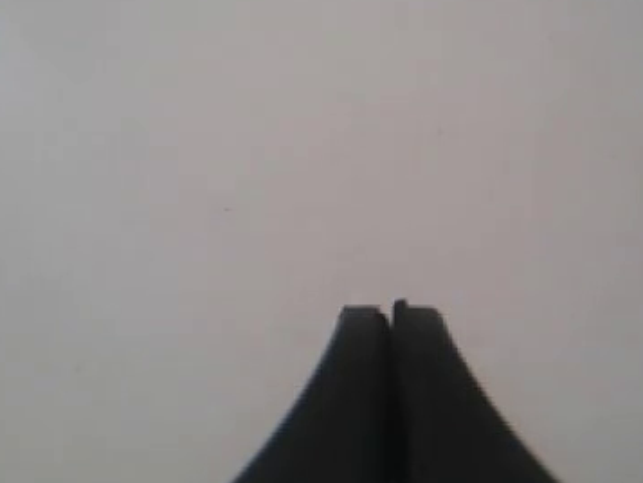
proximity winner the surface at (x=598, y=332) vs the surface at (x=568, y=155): surface at (x=598, y=332)
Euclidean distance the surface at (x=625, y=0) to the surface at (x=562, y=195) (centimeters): 12.7
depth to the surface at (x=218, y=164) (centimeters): 35.4
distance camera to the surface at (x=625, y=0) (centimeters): 38.3
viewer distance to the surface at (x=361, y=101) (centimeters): 36.6
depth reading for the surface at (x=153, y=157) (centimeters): 36.4
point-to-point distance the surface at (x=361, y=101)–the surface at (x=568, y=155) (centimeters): 9.1
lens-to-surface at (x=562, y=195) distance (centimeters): 31.1
